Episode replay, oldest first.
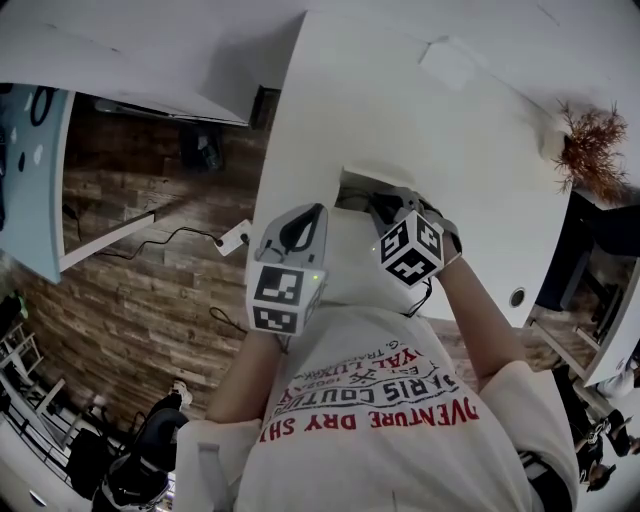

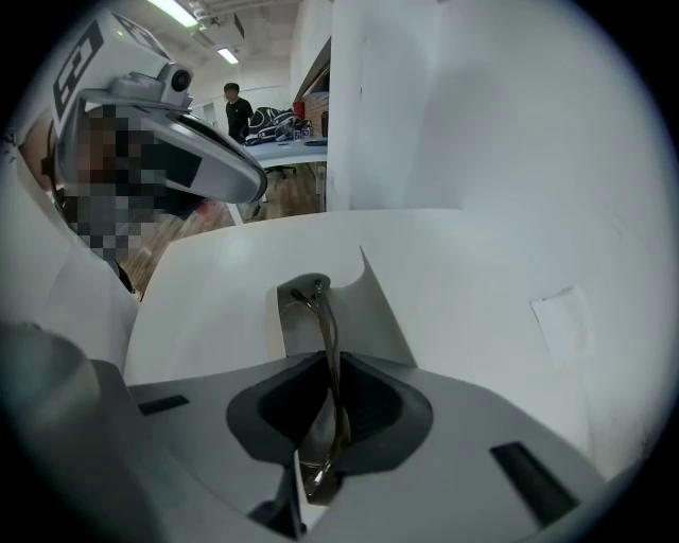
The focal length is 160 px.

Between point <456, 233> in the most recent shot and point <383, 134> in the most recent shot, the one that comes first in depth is point <456, 233> in the most recent shot.
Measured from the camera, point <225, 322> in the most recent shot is 13.2 cm away.
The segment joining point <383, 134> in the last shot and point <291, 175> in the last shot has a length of 251.0 cm.
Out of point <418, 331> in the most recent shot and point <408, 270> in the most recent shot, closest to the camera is point <418, 331> in the most recent shot.
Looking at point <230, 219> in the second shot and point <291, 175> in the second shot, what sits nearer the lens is point <230, 219> in the second shot.
